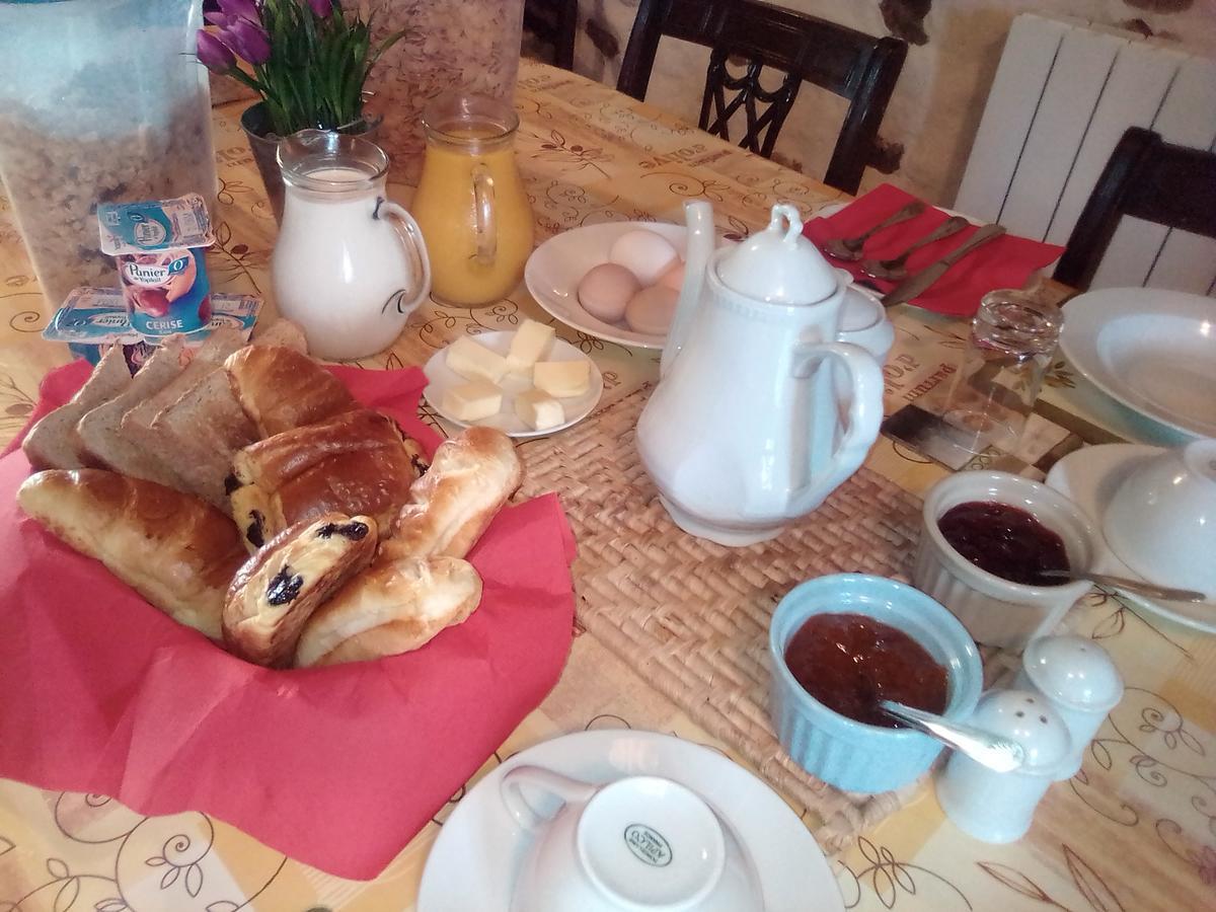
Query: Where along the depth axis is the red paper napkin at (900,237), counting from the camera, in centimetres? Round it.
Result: about 105 cm
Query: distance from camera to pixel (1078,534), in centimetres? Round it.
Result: about 69 cm
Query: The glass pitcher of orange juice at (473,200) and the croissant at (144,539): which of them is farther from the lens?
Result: the glass pitcher of orange juice
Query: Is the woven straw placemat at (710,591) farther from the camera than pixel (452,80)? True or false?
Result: false
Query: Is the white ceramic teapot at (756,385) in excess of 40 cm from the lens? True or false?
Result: true
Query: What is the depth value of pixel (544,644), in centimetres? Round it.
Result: about 64 cm
